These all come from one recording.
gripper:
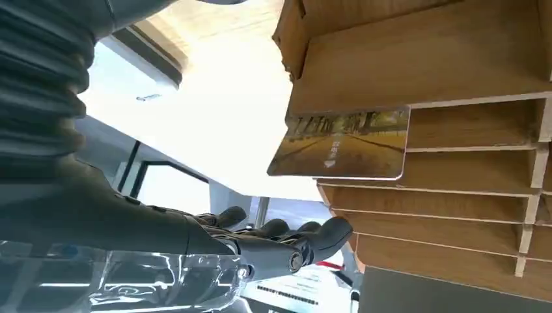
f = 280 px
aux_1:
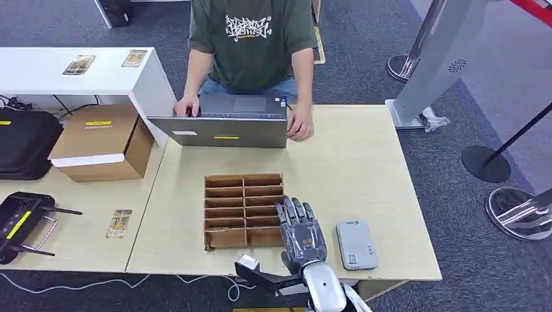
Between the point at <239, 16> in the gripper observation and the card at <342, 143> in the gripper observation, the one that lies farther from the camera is the point at <239, 16> in the gripper observation.
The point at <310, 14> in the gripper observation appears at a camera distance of 14.6 centimetres.
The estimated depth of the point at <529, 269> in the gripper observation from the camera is 15.9 centimetres.
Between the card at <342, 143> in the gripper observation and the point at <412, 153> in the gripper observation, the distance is 5.8 centimetres.
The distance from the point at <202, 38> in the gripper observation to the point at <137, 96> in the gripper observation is 10.2 centimetres.
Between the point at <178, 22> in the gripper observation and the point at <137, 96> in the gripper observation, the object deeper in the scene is the point at <137, 96> in the gripper observation.
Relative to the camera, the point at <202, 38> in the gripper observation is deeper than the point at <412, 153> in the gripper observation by 7.2 centimetres.
